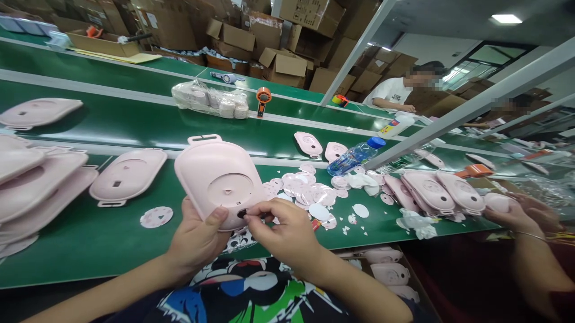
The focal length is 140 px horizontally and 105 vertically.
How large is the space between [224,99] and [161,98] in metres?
0.30

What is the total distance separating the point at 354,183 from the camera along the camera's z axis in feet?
1.53

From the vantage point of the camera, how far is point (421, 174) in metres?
0.50

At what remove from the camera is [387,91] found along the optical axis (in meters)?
1.38

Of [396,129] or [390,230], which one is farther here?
[396,129]

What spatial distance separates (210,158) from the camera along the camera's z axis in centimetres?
17.8

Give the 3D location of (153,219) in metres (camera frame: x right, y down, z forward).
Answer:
(-0.275, 0.155, 0.289)

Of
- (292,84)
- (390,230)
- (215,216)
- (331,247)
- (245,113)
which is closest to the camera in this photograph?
(215,216)

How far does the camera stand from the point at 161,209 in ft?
0.99

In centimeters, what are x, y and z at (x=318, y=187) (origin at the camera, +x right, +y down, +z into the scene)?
(9.5, 10.3, 43.5)

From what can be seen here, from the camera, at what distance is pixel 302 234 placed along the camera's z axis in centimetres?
16.9

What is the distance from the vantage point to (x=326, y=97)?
3.047ft

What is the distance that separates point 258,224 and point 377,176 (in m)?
0.53

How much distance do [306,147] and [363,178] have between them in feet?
0.80

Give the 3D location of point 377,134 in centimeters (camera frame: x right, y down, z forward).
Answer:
(55.2, -22.4, 86.5)

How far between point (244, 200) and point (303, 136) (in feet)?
1.51

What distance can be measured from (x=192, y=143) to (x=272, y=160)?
305 mm

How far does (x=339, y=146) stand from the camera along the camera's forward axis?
59.6 cm

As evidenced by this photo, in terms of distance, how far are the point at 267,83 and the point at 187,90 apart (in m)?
0.67

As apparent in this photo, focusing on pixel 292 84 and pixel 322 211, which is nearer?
pixel 322 211

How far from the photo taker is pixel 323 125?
29.54 inches

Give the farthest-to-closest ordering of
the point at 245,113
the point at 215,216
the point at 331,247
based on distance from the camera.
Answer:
the point at 245,113, the point at 331,247, the point at 215,216
